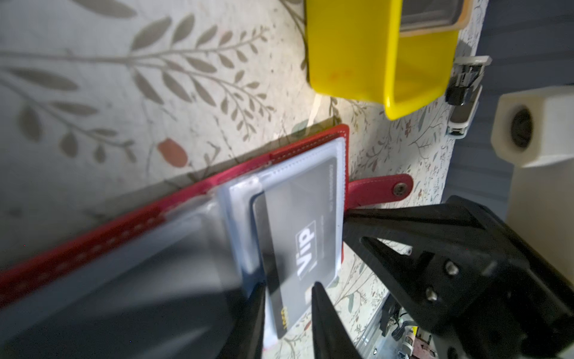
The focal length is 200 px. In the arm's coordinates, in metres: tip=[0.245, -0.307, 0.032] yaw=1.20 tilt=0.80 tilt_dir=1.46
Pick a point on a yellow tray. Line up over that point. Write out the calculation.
Yellow tray: at (365, 64)
Spot straight below the gripper: (279, 287)
Error right in the image ~ 0.017 m
Error up in the image ~ 0.090 m
Image right, in the arm's axes = (cos(yaw), sin(yaw)) = (cos(1.20), sin(1.20)) = (0.362, 0.932)
Image up, in the arm's axes = (-sin(yaw), cos(yaw)) = (-0.932, 0.362)
Move = error right * image right + error up * image up = 0.017 * (0.362, 0.932) + 0.090 * (-0.932, 0.362) = (-0.078, 0.048) m
New position = tip + move = (0.245, -0.307) + (-0.078, 0.048) = (0.167, -0.259) m
Distance to move = sqrt((-0.078)**2 + 0.048**2) = 0.092 m
Lined up to begin with (within 0.02 m)? 0.092 >= 0.02, so no
